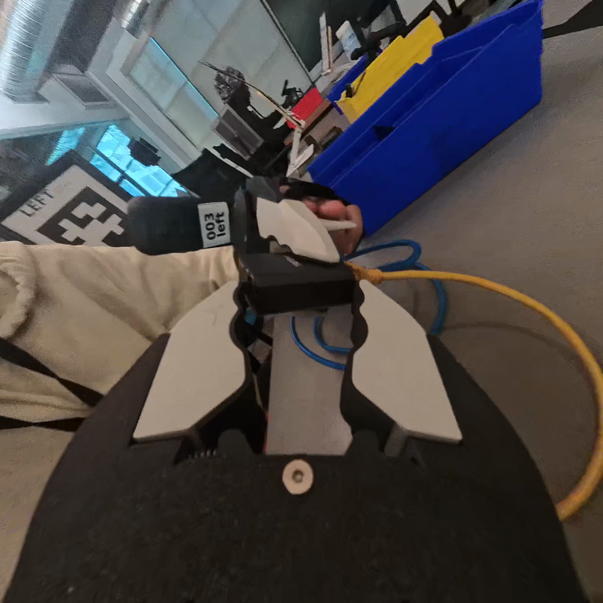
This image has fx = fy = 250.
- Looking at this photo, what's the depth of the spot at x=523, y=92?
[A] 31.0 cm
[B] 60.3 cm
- [A] 31.0 cm
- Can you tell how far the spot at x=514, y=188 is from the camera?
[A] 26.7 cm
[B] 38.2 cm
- [A] 26.7 cm
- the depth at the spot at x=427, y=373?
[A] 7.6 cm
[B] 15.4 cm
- [A] 7.6 cm
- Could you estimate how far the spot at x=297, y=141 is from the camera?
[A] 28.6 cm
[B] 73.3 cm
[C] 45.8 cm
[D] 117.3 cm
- [D] 117.3 cm
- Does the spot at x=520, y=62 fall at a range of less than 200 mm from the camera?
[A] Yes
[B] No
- [B] No
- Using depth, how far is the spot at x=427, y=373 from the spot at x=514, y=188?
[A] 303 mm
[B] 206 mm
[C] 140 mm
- [A] 303 mm
